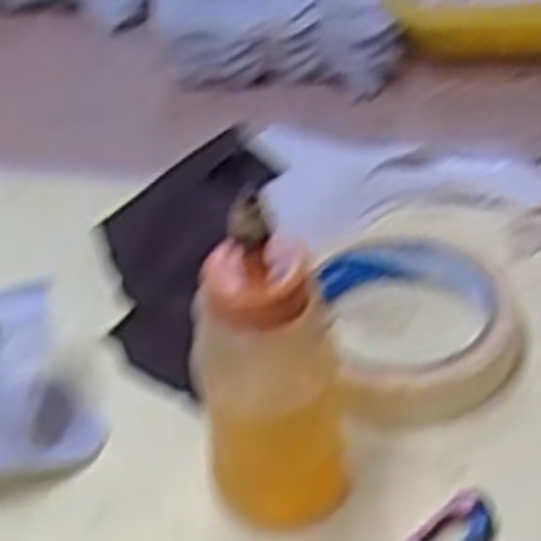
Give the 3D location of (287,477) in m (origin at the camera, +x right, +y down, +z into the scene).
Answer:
(0.006, 0.077, 0.429)

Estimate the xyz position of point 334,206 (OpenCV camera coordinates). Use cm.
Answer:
(3.1, -3.1, 56.3)

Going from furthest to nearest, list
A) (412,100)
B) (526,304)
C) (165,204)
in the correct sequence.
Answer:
(412,100) > (165,204) > (526,304)

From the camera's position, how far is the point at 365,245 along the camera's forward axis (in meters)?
0.521

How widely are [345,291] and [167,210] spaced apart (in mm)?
101

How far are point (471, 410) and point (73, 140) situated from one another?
0.290 m

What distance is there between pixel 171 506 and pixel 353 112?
0.915 ft

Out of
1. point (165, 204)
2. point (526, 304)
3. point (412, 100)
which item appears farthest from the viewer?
point (412, 100)

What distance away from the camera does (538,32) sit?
64.9 centimetres

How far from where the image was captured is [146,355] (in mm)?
505

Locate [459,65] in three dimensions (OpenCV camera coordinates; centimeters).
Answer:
(10.6, -11.5, 65.4)

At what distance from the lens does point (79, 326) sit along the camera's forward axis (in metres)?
0.516

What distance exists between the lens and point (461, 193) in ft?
1.889

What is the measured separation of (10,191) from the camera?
0.602 metres

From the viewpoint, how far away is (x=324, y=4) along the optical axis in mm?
642

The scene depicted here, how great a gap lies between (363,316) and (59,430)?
144 millimetres

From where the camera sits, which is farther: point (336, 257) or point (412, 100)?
point (412, 100)

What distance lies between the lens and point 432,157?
594 mm

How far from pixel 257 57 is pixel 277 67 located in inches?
0.49

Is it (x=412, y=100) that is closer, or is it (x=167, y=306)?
(x=167, y=306)

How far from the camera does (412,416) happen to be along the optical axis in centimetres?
46.3

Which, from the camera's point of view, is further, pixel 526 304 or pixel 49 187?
pixel 49 187

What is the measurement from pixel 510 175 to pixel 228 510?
0.818ft
